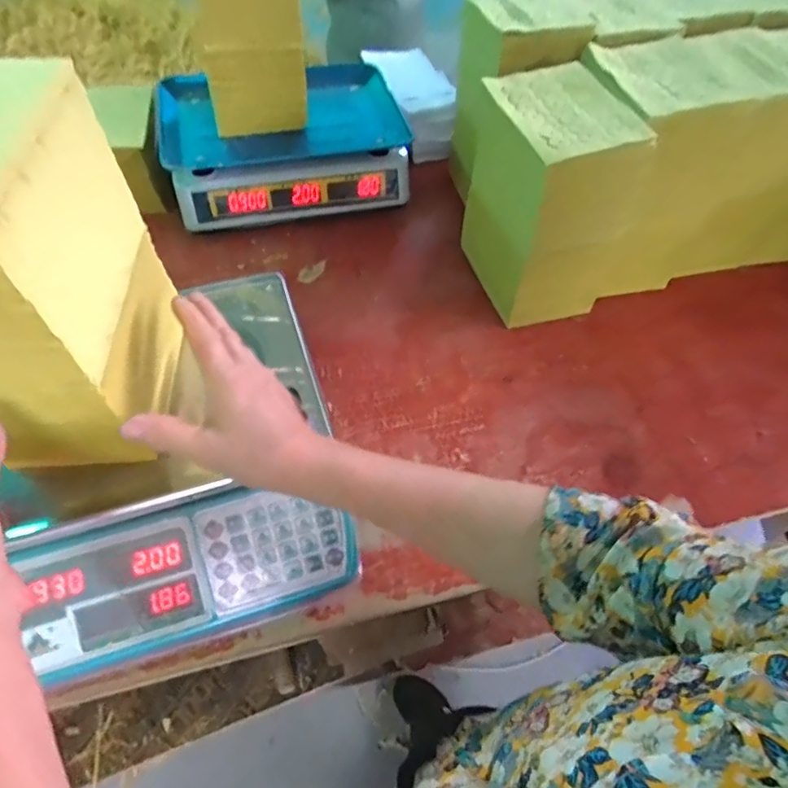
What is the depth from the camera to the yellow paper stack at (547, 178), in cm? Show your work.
Opposite edges: (559, 65), (559, 318)
Real span parallel to the image plane ≈ 30.5 cm
Span in the image = 318 - 65 = 253 px
Focal length ≈ 520 px
Distance = focal length × real span / span in the image = 520 × 30.5 / 253 = 62.7 cm
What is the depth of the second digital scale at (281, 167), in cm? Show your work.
Opposite edges: (158, 156), (412, 135)
Real span parallel to the image plane ≈ 38.0 cm
Span in the image = √((412 - 158)² + (156 - 135)²) = 255 px
Distance = focal length × real span / span in the image = 520 × 38.0 / 255 = 77.5 cm
